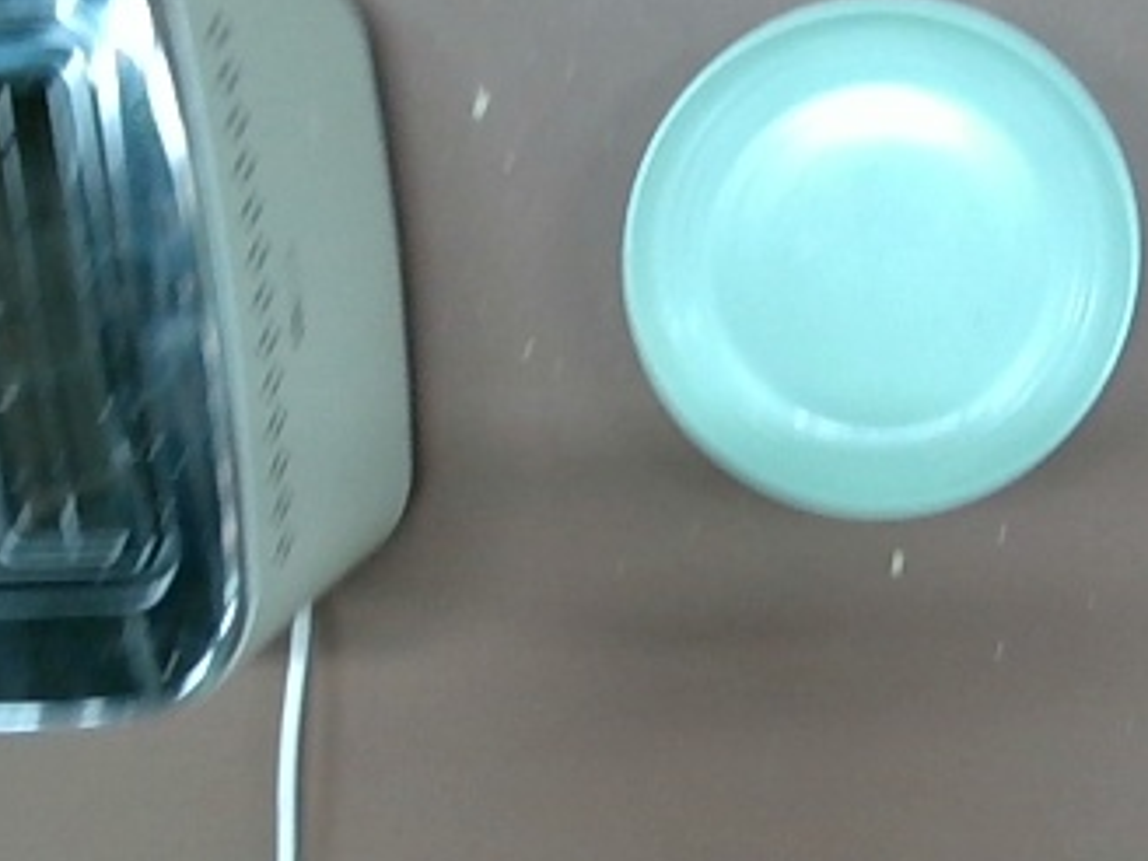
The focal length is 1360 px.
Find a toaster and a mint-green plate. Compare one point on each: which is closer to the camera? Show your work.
Toaster: pixel (110, 99), depth ~ 36.6 cm
Mint-green plate: pixel (887, 211), depth ~ 53.5 cm
Comparison: 36.6 < 53.5
Answer: toaster
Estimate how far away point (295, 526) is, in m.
0.44
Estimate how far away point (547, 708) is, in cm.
59.2
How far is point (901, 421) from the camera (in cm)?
55.0
